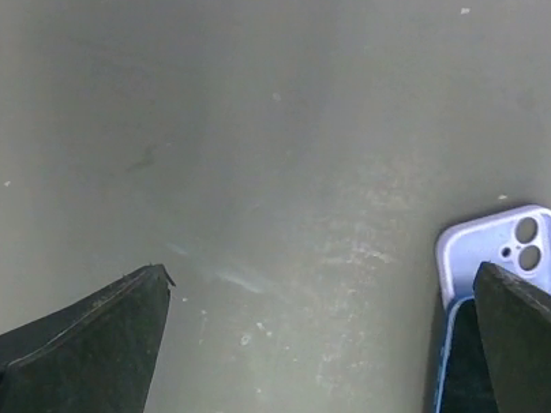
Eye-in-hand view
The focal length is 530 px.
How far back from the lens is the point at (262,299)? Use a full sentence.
The camera depth at the point at (262,299) is 285 millimeters.
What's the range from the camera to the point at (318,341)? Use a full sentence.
The estimated depth of the point at (318,341) from the camera is 295 millimeters.
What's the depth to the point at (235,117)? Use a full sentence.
The camera is separated from the point at (235,117) by 265 millimeters.
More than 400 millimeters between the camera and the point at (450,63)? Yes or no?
no
